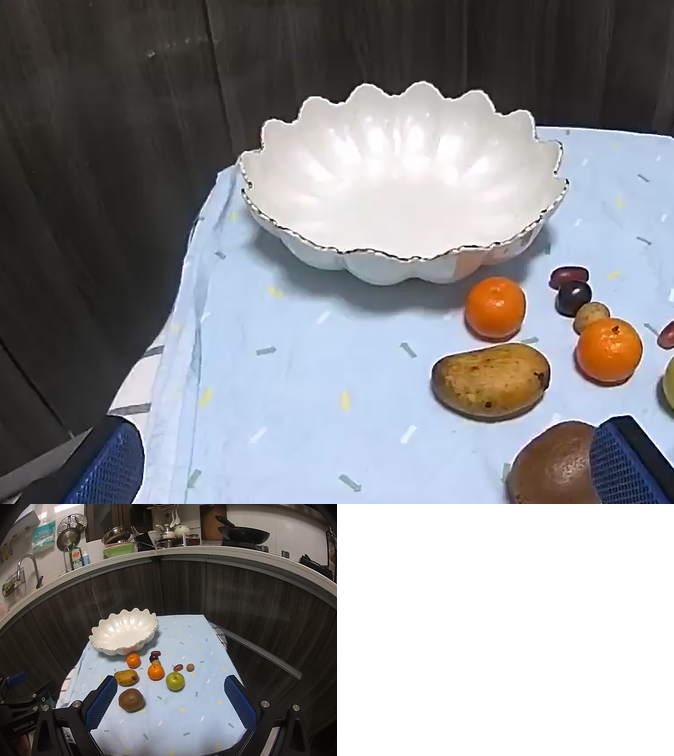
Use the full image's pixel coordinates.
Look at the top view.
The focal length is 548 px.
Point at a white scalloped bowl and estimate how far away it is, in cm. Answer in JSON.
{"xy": [404, 195], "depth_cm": 52.7}
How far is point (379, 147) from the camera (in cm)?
56.7
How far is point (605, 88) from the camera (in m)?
0.687
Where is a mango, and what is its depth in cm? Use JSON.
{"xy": [489, 381], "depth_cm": 32.7}
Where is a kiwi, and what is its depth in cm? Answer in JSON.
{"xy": [554, 472], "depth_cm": 26.2}
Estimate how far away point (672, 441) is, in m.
0.307
